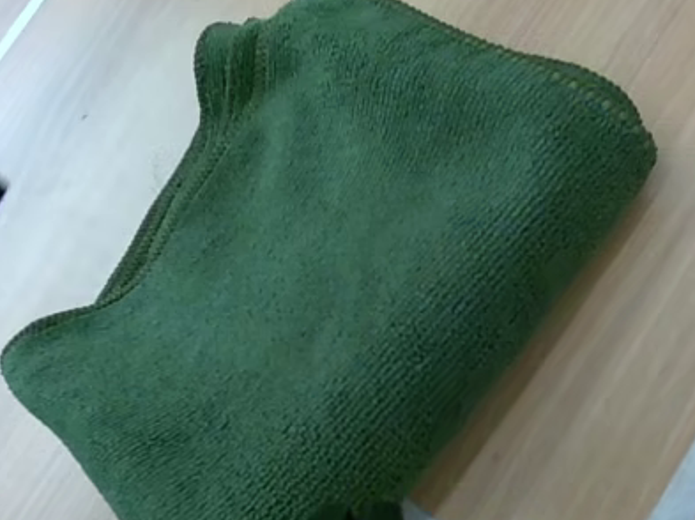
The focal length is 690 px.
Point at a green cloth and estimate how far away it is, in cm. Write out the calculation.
Pixel: (393, 183)
Opposite edges: (119, 515), (475, 39)
Size in pixels = √((475 − 119)² + (515 − 39)²) = 594 px
Real size ≈ 19.3 cm
Depth = focal length × real size ÷ size in pixels = 690 × 19.3 ÷ 594 = 22.4 cm
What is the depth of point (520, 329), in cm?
20.0
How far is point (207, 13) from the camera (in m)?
0.341
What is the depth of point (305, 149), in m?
0.248
